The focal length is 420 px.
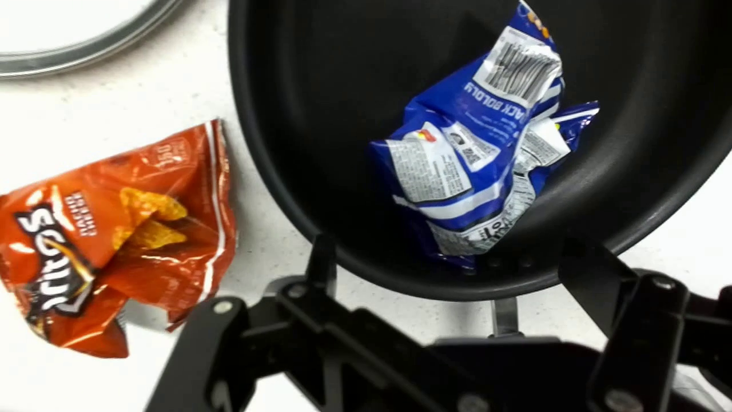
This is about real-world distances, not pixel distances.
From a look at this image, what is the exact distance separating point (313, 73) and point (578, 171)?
190mm

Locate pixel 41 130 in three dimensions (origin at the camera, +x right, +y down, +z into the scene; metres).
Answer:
(-0.186, -0.040, 0.237)

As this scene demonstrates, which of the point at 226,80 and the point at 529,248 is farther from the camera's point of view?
the point at 529,248

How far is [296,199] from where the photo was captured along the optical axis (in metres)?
0.218

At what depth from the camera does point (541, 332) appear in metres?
0.378

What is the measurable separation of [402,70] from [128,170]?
16.6 cm

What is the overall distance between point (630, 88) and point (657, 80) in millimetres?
15

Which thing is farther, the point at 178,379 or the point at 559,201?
the point at 559,201

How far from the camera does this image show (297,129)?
0.242m

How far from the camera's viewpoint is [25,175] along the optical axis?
247mm

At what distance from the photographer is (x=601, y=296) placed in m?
0.134

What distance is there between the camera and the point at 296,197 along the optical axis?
0.218 meters

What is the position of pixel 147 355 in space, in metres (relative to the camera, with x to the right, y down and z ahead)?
(-0.173, 0.120, 0.325)

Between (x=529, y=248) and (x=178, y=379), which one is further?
(x=529, y=248)

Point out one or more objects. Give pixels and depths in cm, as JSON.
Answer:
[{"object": "blue bag", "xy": [480, 137], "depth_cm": 23.5}]

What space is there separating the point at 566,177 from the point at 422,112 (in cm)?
11.8

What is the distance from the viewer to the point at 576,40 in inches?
9.96

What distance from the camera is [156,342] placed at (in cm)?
32.0
